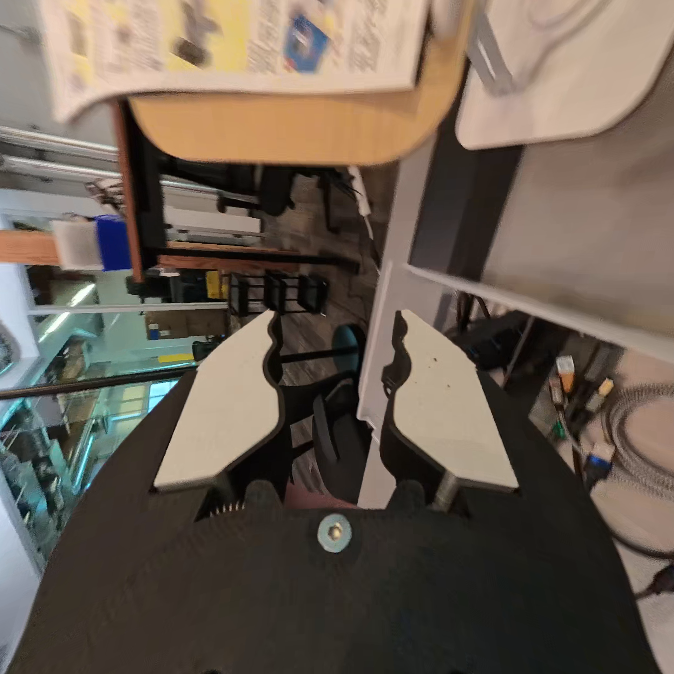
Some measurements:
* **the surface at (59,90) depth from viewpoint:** 29.9 centimeters
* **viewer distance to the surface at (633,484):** 22.1 centimeters
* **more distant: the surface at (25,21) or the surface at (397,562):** the surface at (25,21)
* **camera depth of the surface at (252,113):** 19.3 centimeters
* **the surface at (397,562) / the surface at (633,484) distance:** 29.3 centimeters
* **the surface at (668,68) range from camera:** 19.1 centimeters
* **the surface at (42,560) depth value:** 279.4 centimeters
